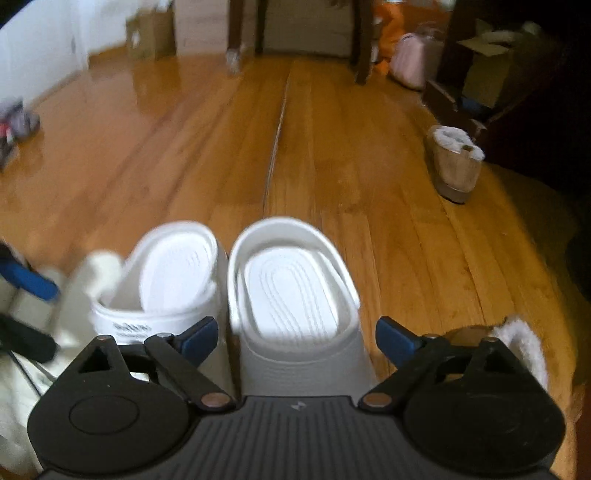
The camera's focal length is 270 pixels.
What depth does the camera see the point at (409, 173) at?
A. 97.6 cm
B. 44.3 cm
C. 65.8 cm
B
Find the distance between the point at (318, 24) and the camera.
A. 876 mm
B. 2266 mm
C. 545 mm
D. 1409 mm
A
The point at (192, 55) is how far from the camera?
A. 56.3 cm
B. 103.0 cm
B
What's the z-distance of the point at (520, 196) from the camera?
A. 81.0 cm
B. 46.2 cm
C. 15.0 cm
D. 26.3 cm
B
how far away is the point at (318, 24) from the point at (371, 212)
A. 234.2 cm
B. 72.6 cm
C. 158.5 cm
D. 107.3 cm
D
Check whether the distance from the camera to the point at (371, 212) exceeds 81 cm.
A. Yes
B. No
B
